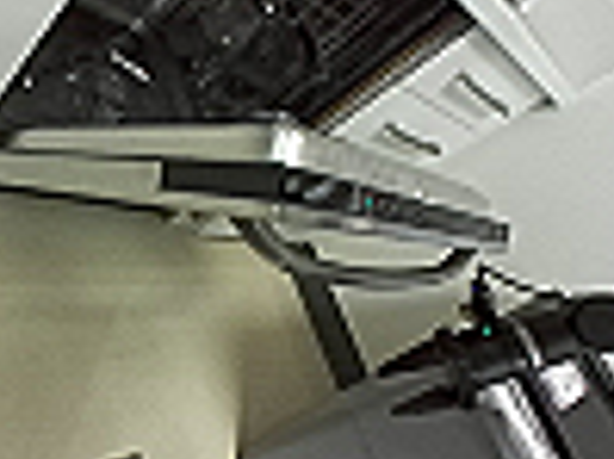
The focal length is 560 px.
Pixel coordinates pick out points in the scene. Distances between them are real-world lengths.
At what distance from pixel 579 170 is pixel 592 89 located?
17.8cm

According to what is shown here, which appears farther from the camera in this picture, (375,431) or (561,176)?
(561,176)

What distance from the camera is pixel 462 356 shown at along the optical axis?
2.171 feet

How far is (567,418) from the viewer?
87.2 cm

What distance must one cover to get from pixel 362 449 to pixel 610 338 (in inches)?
20.20

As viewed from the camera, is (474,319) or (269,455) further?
(269,455)

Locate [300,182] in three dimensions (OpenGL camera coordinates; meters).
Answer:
(-0.007, 0.039, -0.483)

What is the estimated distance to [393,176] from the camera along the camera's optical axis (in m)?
0.61

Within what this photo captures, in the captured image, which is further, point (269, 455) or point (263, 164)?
point (269, 455)

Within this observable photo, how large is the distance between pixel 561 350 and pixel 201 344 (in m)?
0.84

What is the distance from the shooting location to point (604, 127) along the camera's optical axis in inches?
53.26

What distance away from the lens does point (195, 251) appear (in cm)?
147.1

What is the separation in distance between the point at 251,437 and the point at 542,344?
2.642 ft

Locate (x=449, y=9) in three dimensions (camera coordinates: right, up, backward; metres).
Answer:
(0.205, 0.325, -0.878)

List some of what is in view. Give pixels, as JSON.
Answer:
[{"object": "wire racks", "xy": [232, 21]}]

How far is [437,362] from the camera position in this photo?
2.341ft

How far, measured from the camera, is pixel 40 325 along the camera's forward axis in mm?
999

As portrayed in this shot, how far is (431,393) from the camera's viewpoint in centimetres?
73.9
